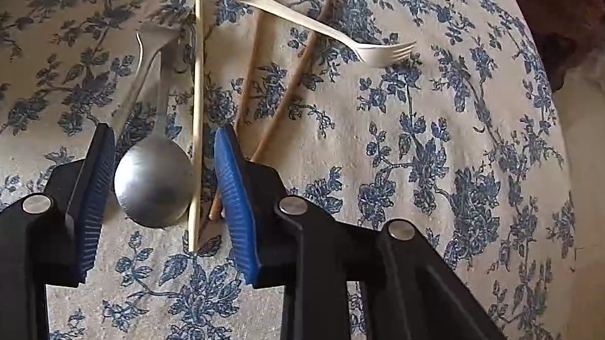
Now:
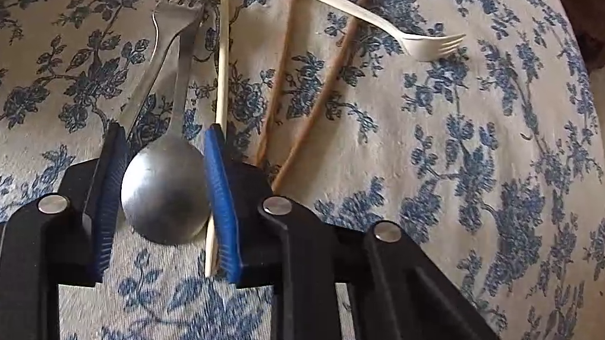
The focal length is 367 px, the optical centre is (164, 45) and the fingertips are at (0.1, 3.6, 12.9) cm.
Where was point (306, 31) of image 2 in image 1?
[271, 45]
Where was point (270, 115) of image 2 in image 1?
[240, 116]
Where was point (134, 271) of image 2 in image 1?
[128, 251]
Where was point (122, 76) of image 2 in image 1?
[111, 87]
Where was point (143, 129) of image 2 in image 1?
[132, 131]
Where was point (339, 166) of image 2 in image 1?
[301, 158]
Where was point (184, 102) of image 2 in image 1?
[166, 108]
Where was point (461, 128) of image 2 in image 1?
[413, 123]
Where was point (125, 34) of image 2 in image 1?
[113, 50]
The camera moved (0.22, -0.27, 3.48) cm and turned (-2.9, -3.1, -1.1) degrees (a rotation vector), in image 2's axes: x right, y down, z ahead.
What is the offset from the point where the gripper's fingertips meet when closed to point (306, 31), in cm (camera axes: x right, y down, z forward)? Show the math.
Same point in image 1: (271, 45)
Lens distortion: too large to triangulate
Depth ~ 21.7 cm
Right of the camera ~ 8.9 cm
Down from the camera ~ -0.9 cm
Offset = (right, down, depth) - fingertips = (8.9, -0.9, 21.7) - (0.1, 3.6, 12.9) = (8.8, -4.5, 8.8) cm
Between the fingers? no
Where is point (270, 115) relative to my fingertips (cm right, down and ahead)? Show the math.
Same point in image 1: (240, 116)
Lens distortion: small
Corrected for the turn = (240, 116) rotated by (2.9, 3.1, 1.1) degrees = (259, 99)
Disparity in y = 99 - 115 = -16 px
Pixels from centre = 99 - 45 = 54 px
Depth = (focal length * move down - pixels from centre * move ahead) / disparity = (367 * (-0.27) - 54 * 3.48) / (-16) = (-99.09 - 187.92) / (-16) = -287.01 / (-16) = 17.9 cm
Right of the camera ~ 5.4 cm
Down from the camera ~ 3.5 cm
Offset = (right, down, depth) - fingertips = (5.4, 3.5, 17.9) - (0.1, 3.6, 12.9) = (5.3, -0.1, 5.0) cm
Between the fingers? no
